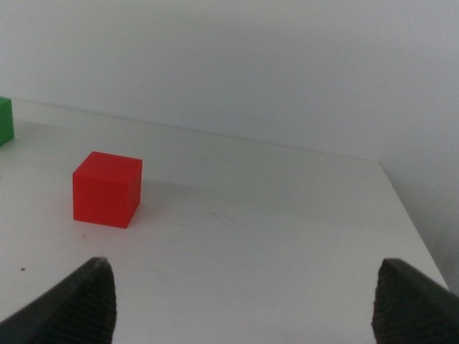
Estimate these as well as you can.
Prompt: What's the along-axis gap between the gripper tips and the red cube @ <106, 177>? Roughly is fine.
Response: Roughly 27cm

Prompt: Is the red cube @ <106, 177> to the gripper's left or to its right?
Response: Left

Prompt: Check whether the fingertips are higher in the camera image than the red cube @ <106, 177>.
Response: No

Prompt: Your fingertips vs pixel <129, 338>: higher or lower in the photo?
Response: Higher

